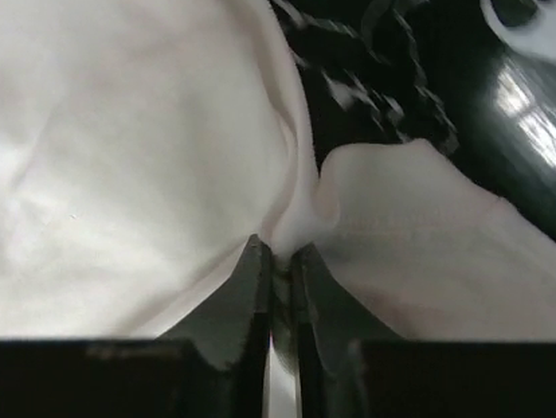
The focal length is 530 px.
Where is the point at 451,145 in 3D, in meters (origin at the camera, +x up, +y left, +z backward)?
(0.016, -0.044, -0.130)

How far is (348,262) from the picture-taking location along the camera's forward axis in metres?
0.141

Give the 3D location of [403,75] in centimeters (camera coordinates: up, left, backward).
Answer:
(3.2, -3.1, -12.6)

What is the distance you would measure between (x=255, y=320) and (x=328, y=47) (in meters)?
0.072

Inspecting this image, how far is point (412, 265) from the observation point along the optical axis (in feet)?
0.459

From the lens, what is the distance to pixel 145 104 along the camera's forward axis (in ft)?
0.459

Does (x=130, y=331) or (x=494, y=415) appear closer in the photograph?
(x=494, y=415)

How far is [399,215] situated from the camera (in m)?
0.137

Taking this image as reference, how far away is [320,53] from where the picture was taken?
129 millimetres

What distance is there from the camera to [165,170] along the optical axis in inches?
5.72

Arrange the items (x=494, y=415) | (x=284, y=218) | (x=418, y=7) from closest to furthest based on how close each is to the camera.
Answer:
1. (x=494, y=415)
2. (x=418, y=7)
3. (x=284, y=218)

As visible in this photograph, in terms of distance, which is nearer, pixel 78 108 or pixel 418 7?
pixel 418 7

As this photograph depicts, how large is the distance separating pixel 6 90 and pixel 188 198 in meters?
0.061

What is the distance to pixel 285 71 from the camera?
13.1 centimetres

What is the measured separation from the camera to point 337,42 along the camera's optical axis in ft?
0.416

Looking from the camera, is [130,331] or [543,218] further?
[130,331]

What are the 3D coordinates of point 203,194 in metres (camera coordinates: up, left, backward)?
(0.004, 0.021, -0.146)

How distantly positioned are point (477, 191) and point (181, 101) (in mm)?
80

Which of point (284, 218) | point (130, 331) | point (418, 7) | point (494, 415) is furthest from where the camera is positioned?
point (130, 331)

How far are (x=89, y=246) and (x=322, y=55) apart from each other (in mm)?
89

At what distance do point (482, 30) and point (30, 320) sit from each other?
160 millimetres

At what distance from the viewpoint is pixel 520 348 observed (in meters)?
0.034
